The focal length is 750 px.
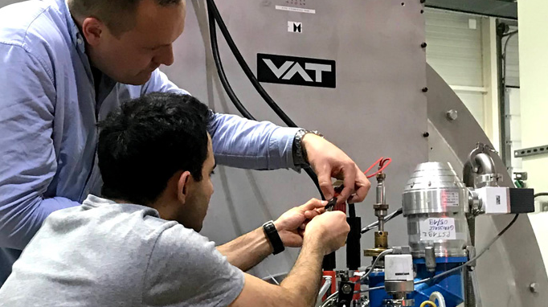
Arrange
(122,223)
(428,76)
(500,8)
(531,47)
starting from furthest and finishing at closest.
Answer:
(500,8), (531,47), (428,76), (122,223)

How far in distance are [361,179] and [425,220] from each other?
152 mm

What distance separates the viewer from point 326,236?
55.0 inches

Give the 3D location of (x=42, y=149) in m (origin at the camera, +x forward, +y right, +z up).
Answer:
(1.21, -0.38, 0.01)

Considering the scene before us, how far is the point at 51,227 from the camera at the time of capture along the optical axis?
1.15 meters

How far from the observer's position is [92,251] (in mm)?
1093

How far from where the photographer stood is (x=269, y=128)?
161cm

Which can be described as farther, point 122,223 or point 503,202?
point 503,202

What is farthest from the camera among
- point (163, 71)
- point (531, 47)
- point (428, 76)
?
point (531, 47)

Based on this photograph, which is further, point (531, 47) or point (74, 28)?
point (531, 47)

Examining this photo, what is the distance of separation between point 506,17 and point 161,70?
5901 mm

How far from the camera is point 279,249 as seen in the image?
152 centimetres

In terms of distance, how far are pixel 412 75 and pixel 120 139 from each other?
1003 mm

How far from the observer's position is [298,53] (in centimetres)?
185

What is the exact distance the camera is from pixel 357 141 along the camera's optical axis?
1.90 m

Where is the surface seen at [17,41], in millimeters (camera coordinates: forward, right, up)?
(1237, -430, 188)

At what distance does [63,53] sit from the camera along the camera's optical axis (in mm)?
1311

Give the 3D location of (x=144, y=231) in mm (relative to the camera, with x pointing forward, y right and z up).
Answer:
(1104, -192, -115)

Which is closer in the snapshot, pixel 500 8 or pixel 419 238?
pixel 419 238

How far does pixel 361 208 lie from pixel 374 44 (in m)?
0.42

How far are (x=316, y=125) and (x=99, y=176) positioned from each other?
63 cm

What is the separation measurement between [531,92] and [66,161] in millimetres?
1866

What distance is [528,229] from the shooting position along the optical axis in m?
2.14
